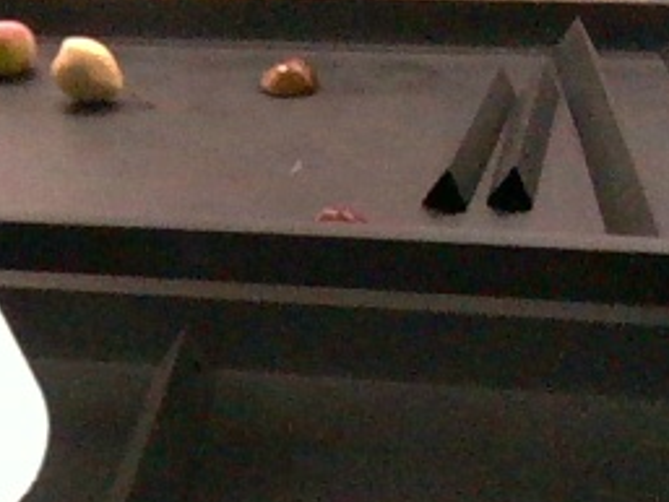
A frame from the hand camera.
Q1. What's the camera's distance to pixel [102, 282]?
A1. 82.5 cm

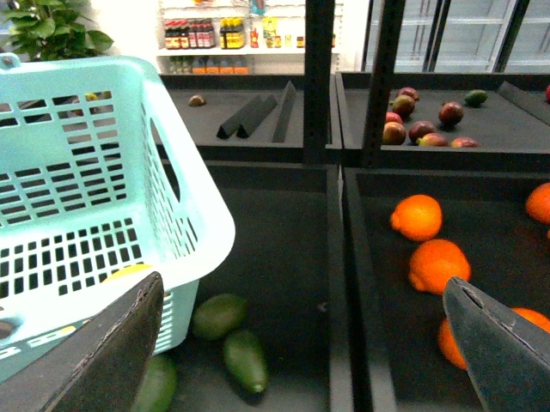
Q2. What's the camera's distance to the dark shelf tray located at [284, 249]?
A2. 61.1 cm

